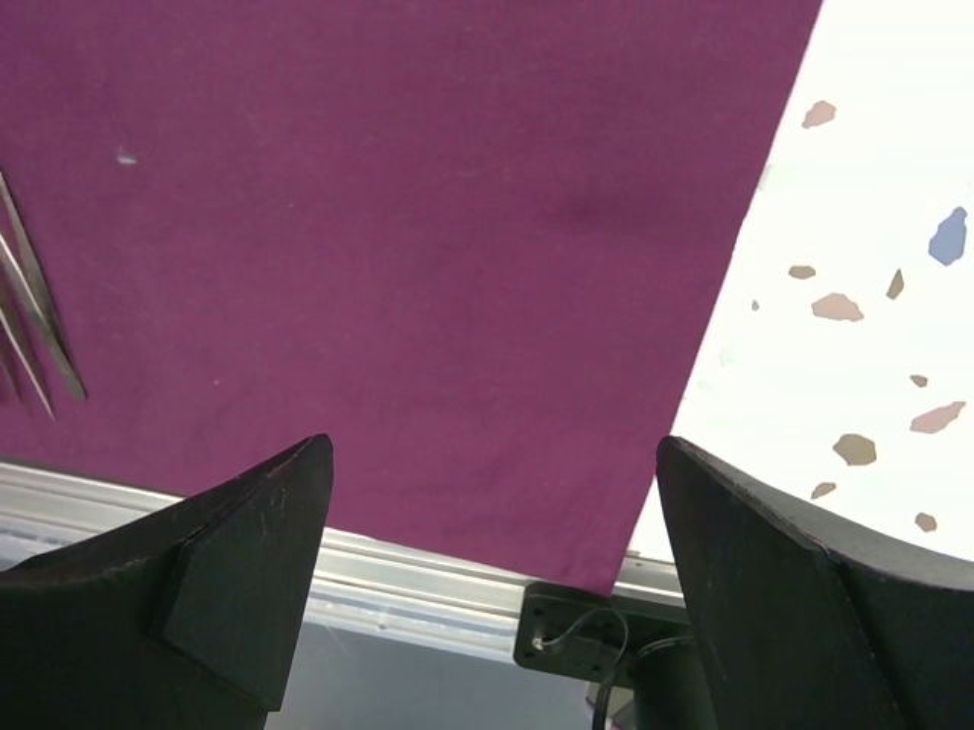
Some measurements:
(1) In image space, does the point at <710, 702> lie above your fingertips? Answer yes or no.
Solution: No
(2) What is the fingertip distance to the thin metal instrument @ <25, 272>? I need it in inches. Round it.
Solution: About 11 inches
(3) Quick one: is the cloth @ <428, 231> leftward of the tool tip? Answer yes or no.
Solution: Yes
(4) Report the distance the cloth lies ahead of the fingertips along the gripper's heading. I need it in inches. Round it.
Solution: About 5 inches
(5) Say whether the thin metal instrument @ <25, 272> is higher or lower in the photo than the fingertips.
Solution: Higher
